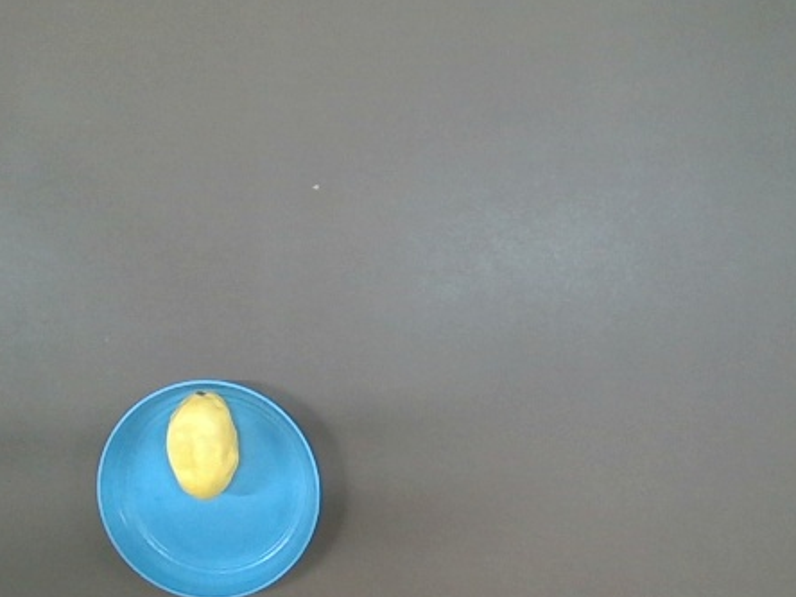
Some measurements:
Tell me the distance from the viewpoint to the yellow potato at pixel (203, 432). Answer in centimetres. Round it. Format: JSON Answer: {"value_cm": 56}
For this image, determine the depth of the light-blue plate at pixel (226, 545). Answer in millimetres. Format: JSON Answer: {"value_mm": 627}
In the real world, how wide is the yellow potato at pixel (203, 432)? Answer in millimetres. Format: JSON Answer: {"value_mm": 56}
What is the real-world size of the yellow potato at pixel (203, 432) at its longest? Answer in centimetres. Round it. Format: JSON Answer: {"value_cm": 9}
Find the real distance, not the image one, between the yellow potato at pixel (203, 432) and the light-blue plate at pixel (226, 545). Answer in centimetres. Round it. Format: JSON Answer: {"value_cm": 12}
